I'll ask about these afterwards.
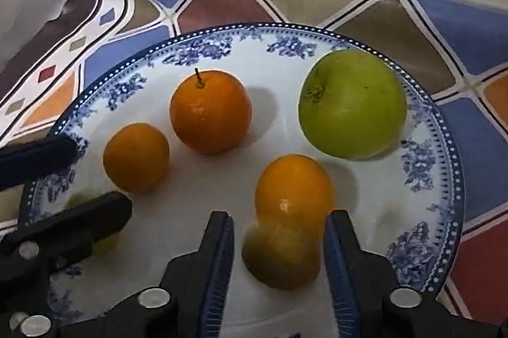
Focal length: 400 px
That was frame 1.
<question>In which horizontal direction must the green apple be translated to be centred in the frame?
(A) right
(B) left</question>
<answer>(B) left</answer>
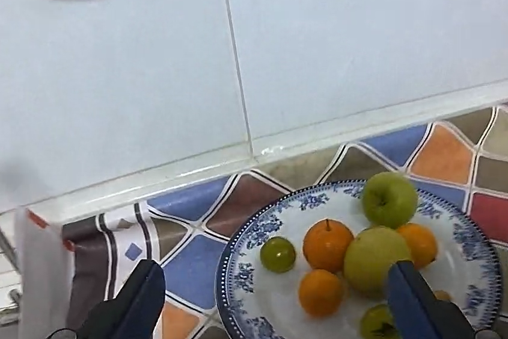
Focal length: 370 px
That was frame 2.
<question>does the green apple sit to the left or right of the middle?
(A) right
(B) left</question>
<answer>(A) right</answer>
